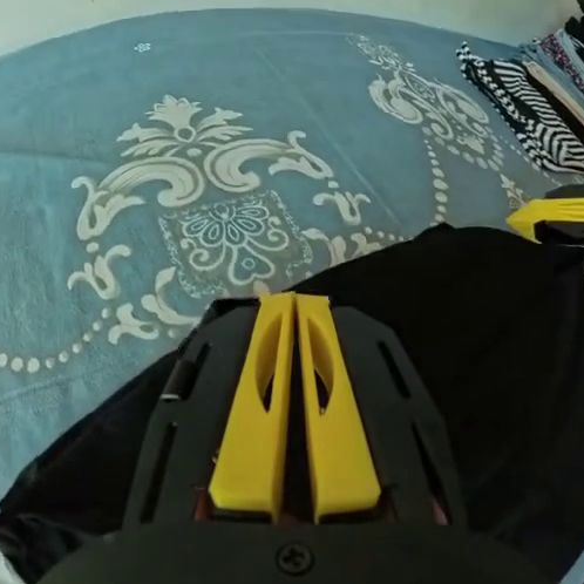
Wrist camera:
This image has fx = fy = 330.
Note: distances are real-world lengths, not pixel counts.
The straight-line distance between point 216,481 and point 107,191 is twenty-eight centimetres.
The straight-line distance between point 498,453 and point 232,228 is twenty-nine centimetres.
The straight-line distance between point 511,191 and point 168,33 is fifty-four centimetres.
Comparing how far point 216,481 and point 511,191 are from the camera, the farther is point 511,191.
